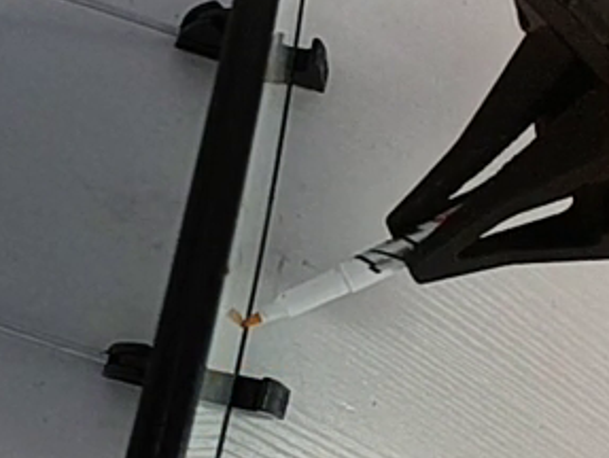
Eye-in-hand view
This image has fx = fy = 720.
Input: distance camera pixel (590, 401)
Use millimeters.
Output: 358 mm
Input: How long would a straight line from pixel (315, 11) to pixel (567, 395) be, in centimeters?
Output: 23.6 cm
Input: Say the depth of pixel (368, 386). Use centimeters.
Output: 31.6 cm
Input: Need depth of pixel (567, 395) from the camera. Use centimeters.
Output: 35.4 cm
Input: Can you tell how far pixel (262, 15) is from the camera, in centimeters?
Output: 8.4 cm
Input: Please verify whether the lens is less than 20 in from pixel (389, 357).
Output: yes
